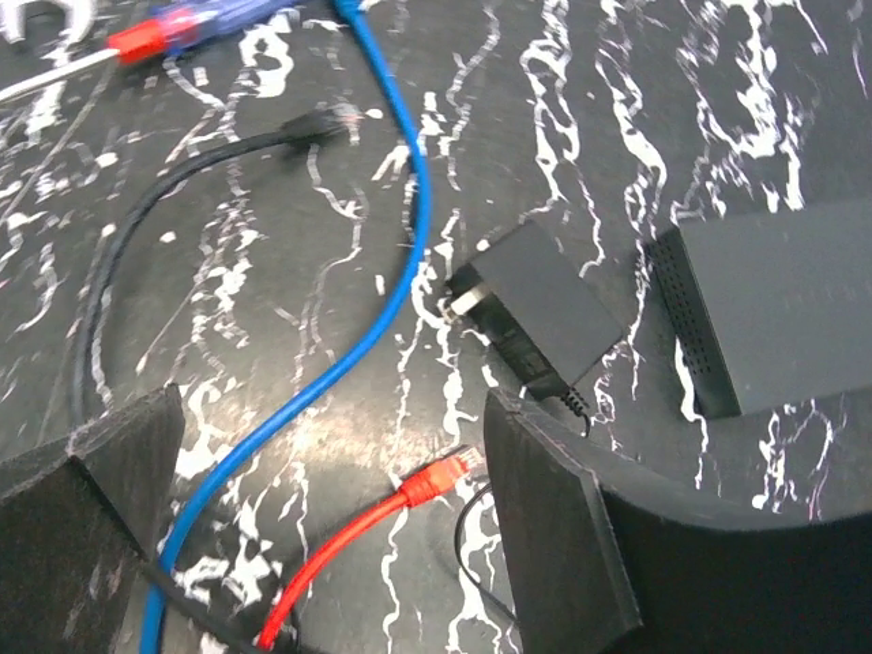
hand right of the black slab at 818,300?
Answer: no
To come in line with the stationary gripper, must the screwdriver at 191,27 move to the left?
Answer: no
In screen terms, is the black slab at 818,300 up or down from the screwdriver at 191,27?
Answer: down
Is it true that advancing the gripper 7.4 cm would make its fingertips overshoot the black slab at 818,300?
Answer: no
